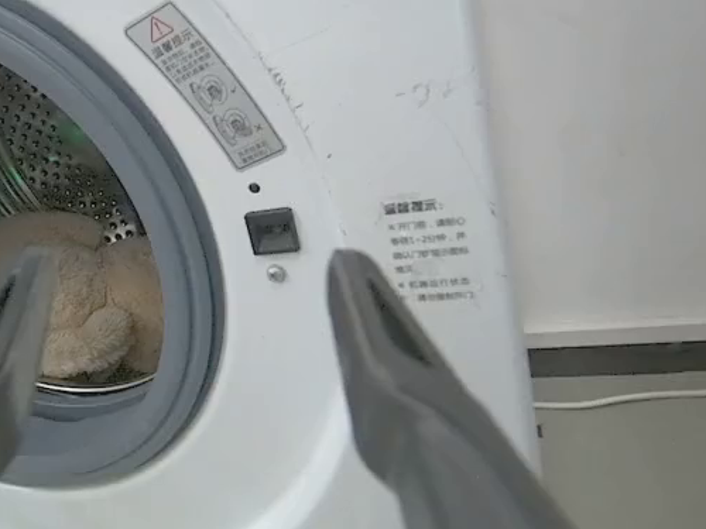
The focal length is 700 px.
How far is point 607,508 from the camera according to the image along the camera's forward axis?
77.7cm

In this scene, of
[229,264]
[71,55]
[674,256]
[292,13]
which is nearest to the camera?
[292,13]

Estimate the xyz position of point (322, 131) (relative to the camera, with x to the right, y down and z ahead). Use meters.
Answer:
(-0.012, -0.052, 0.274)

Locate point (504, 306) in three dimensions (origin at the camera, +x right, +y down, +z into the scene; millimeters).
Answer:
(57, 16, 300)

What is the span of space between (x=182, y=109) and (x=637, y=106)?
0.613 m

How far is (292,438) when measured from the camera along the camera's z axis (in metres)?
0.375

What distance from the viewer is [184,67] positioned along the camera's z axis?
0.288 meters

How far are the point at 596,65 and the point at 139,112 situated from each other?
0.592 meters

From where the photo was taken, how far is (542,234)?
0.872 meters

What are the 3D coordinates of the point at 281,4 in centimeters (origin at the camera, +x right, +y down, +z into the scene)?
(-2.6, -9.6, 25.4)

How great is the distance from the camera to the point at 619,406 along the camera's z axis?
90.6cm

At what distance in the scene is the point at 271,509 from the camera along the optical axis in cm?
39.9

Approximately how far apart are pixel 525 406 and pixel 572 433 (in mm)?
597

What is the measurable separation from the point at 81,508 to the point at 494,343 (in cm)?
29.9

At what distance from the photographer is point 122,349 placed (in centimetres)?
57.4

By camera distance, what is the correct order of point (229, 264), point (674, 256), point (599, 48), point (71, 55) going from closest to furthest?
1. point (71, 55)
2. point (229, 264)
3. point (599, 48)
4. point (674, 256)

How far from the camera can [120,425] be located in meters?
0.395

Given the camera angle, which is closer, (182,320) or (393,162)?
(393,162)

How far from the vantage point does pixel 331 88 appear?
26.6 cm

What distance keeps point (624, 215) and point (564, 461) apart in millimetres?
277

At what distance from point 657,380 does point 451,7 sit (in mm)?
779

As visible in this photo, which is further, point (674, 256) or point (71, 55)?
point (674, 256)
